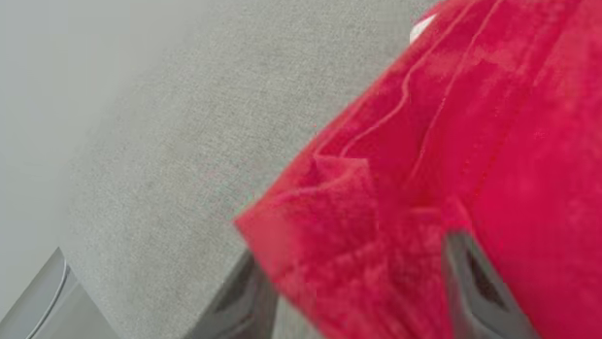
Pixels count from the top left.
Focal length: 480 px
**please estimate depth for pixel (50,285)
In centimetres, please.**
93.6

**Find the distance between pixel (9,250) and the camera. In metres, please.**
0.947

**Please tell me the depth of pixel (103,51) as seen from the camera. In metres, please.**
1.032

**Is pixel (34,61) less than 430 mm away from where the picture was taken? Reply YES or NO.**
NO

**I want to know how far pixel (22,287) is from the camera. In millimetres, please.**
937

